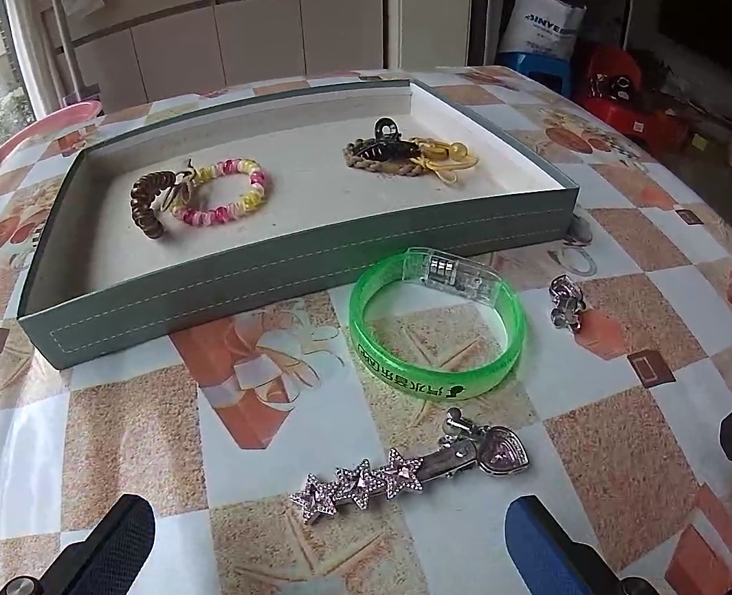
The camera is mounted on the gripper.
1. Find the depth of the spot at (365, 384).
0.161 m
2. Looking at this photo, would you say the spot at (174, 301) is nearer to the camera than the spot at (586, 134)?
Yes
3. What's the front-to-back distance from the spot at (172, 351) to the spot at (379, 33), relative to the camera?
1.185 m
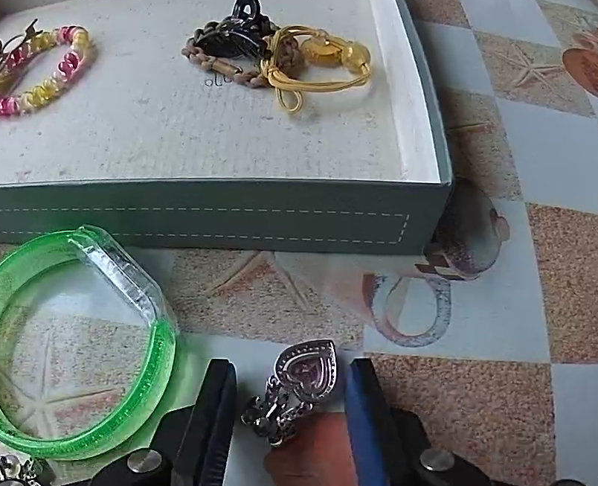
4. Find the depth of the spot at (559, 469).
0.110 m
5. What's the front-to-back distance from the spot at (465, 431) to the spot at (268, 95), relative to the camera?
0.070 m
